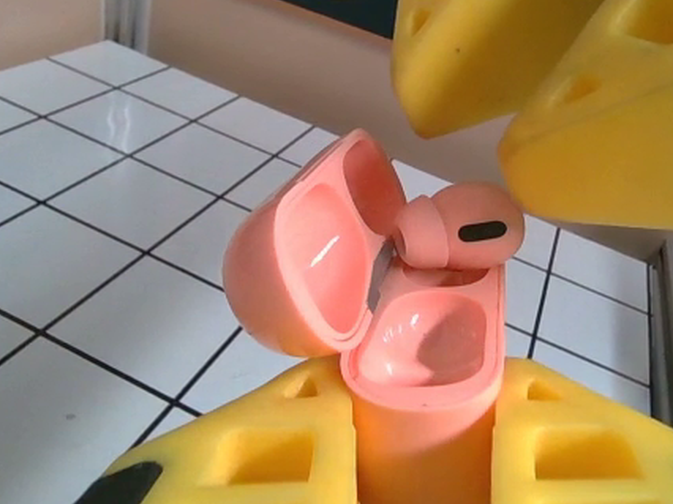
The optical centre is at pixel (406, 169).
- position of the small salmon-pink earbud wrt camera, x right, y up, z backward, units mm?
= (10, -10, -104)
